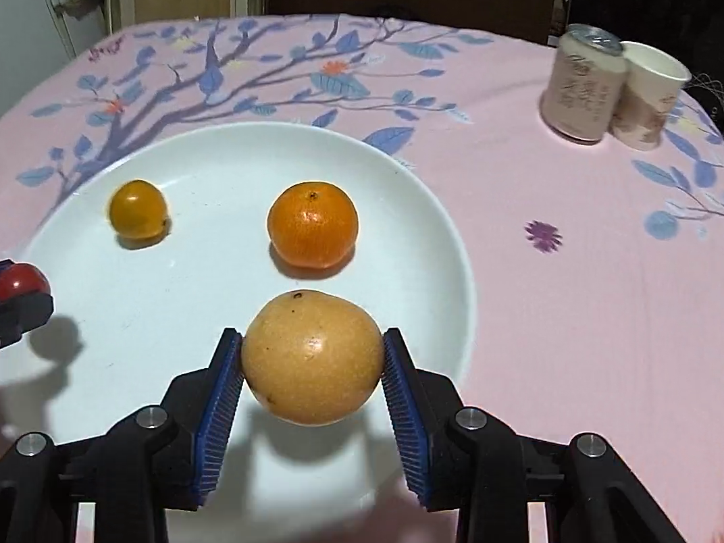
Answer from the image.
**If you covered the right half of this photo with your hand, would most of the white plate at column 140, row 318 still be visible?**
Yes

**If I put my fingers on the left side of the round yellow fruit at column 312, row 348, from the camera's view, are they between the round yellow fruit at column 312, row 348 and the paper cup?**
No

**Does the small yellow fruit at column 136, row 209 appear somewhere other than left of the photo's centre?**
No

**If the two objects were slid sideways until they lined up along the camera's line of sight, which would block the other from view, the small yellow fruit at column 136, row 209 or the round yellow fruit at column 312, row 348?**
The round yellow fruit

